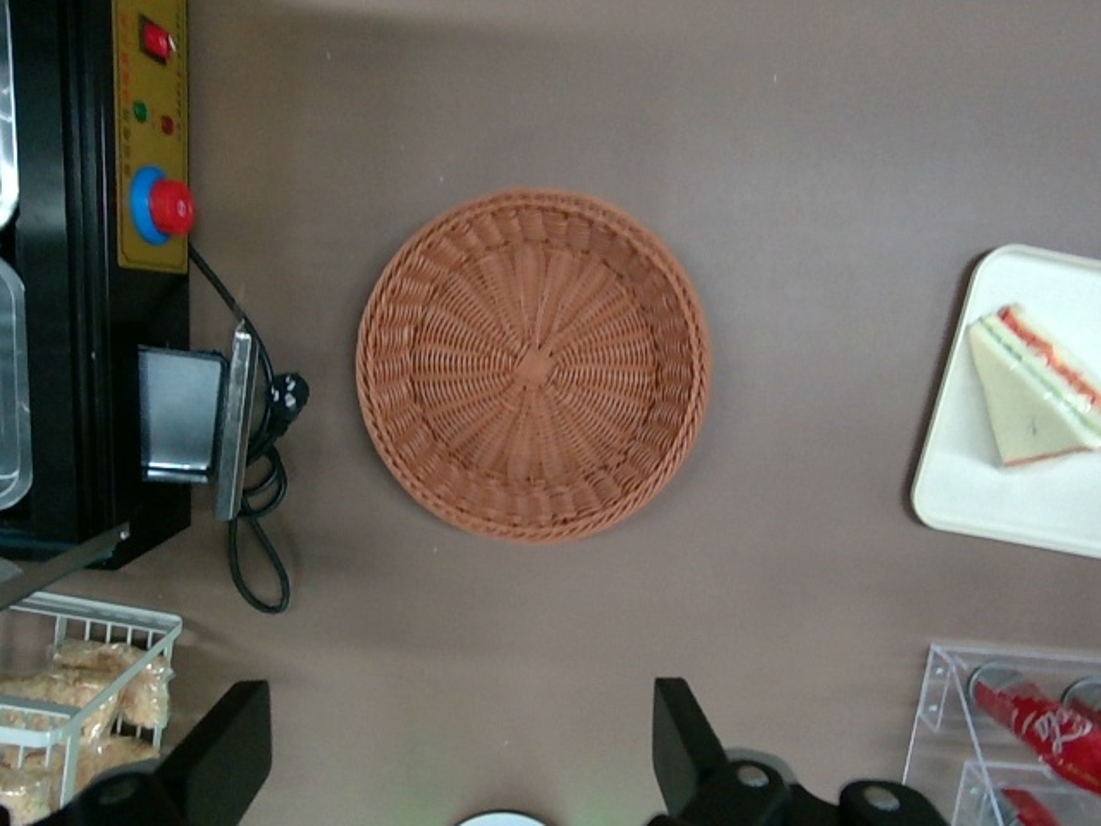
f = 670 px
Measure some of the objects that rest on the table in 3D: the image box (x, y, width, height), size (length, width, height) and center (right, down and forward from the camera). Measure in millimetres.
- round wicker basket: [356, 189, 354, 353]; [280, 280, 54]; [-13, -38, 573] mm

